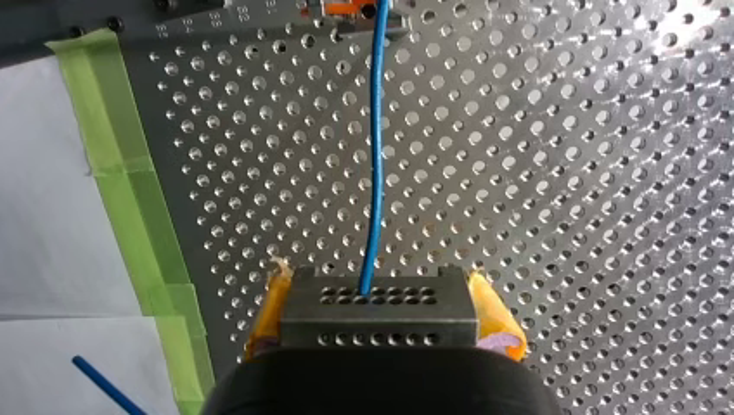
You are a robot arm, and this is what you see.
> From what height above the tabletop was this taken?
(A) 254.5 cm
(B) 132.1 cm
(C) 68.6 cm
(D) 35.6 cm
(D)
